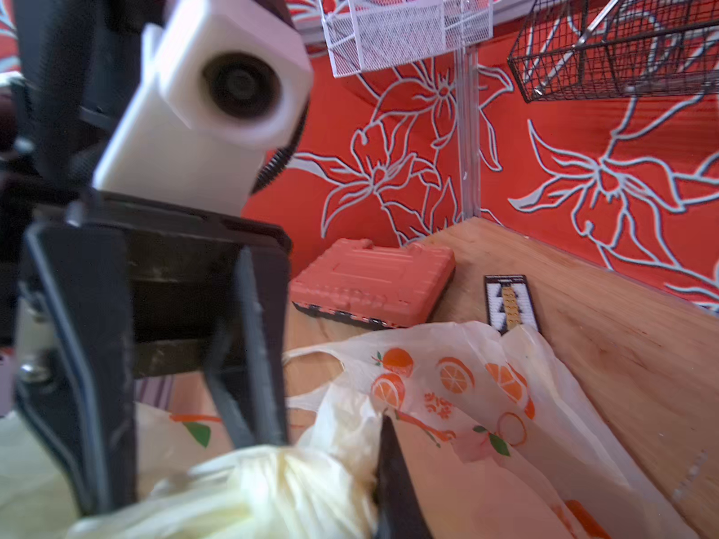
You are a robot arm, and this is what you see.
(1) i need the depth for pixel 406,479
Solution: 6.9 centimeters
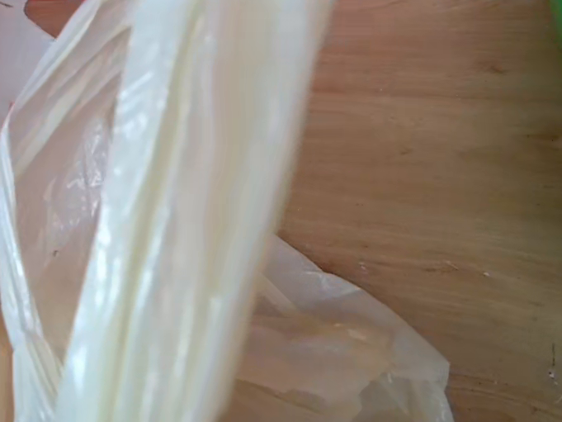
(2) i need the depth for pixel 465,286
Solution: 34.0 centimeters
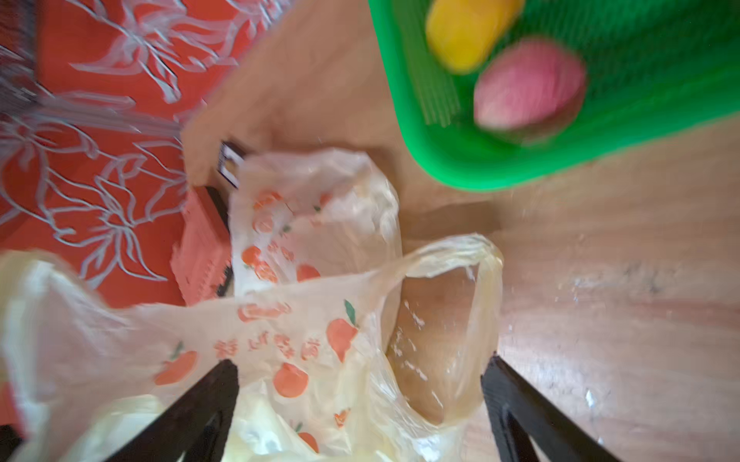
(3) i need the depth for pixel 502,204
Solution: 25.5 centimeters
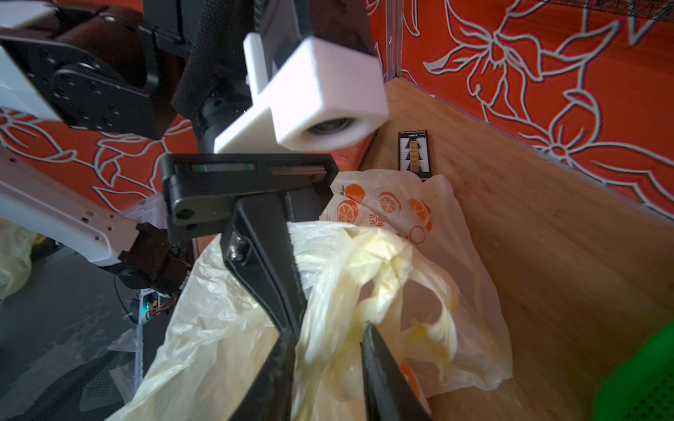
(4) i need the depth for pixel 430,77
Solution: 68.7 centimeters
